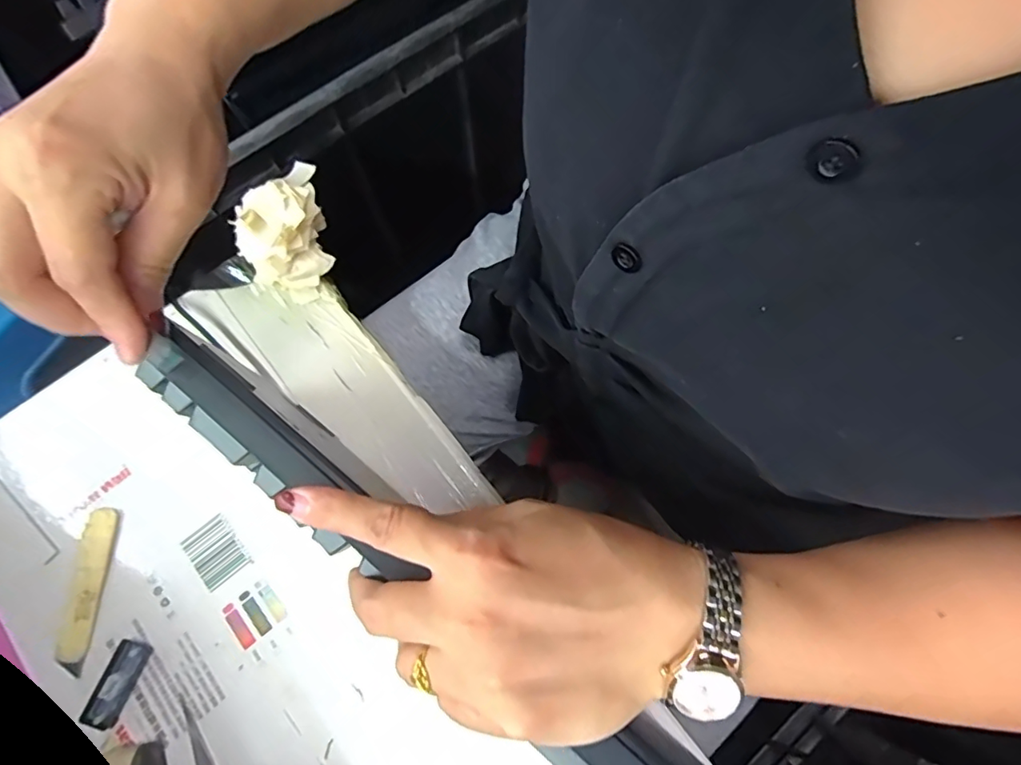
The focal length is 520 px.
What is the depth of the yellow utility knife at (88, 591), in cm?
34.9
